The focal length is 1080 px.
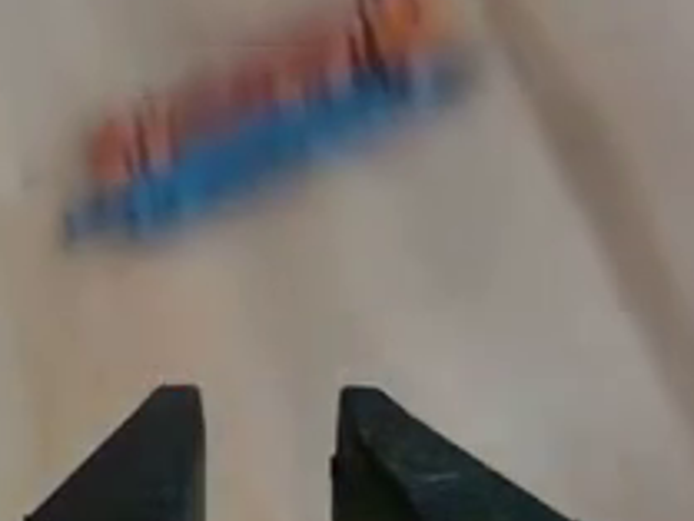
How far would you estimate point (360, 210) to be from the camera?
24.8 cm

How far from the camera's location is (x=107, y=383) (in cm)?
25.7

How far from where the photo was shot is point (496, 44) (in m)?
0.248

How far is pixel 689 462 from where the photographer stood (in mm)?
218

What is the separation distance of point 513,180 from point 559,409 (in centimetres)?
4.9

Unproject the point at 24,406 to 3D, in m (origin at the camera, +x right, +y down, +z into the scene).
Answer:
(-0.081, 0.037, 0.262)

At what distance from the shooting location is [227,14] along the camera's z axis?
0.884 feet

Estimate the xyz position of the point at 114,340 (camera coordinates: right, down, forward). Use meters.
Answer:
(-0.057, 0.019, 0.259)

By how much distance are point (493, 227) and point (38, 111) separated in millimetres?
124

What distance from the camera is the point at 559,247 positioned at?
0.234 m

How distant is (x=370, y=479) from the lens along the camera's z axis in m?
0.092

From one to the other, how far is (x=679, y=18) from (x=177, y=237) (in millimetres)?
120

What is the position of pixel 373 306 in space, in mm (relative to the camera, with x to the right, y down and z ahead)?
(5, 10, 243)

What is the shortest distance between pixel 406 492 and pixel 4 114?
229mm

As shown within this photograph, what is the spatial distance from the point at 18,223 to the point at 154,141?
45 mm

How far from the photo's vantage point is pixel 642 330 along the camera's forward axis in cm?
22.6

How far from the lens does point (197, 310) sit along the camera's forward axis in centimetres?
25.4

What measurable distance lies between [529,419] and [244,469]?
0.063m
